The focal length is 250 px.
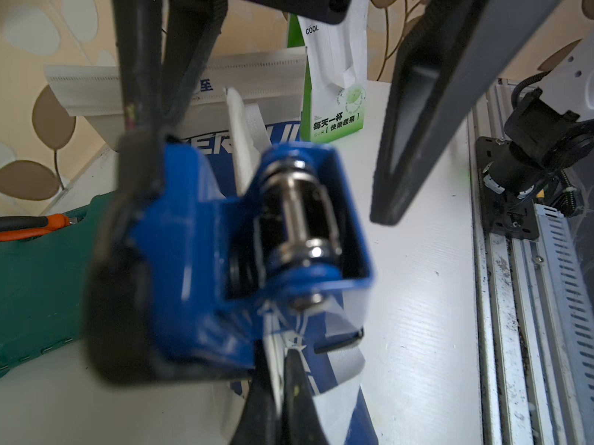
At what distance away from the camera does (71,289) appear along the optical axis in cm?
28.9

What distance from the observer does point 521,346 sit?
1.065 ft

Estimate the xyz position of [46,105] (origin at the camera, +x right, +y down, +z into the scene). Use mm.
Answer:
(-442, -192, 406)

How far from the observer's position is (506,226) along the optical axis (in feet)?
1.287

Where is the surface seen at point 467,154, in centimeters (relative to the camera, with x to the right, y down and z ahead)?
(31.2, -11.8, 48.2)

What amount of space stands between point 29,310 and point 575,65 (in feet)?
2.233

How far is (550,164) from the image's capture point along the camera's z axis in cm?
34.6

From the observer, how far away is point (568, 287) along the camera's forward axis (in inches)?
14.05

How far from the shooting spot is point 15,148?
1.240ft

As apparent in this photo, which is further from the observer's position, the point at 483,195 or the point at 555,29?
the point at 555,29

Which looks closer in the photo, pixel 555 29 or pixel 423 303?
pixel 423 303

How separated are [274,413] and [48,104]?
1.978 ft

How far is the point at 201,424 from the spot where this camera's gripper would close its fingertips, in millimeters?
263

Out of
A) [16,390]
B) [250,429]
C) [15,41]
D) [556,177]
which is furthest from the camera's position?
[556,177]

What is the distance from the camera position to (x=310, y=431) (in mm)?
61

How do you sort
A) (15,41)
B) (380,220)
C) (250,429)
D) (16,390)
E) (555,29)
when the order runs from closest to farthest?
1. (250,429)
2. (380,220)
3. (16,390)
4. (15,41)
5. (555,29)

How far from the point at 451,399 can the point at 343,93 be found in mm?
423

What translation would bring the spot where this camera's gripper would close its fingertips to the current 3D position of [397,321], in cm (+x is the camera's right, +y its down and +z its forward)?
(13.6, 7.0, 23.9)

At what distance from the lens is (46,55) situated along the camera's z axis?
1.290 feet

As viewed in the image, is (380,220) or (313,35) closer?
(380,220)

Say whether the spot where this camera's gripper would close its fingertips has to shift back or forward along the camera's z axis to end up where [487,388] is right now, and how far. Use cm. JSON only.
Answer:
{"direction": "forward", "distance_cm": 20.6}

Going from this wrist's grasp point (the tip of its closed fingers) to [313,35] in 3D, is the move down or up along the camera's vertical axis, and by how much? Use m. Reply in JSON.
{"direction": "up", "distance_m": 0.297}

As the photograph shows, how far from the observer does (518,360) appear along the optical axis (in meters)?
0.314

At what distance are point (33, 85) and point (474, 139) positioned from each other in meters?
0.790

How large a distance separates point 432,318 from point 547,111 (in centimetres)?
27.9

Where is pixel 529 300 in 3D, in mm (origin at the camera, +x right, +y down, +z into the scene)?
(306, 96, 350)

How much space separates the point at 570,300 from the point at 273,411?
0.459m
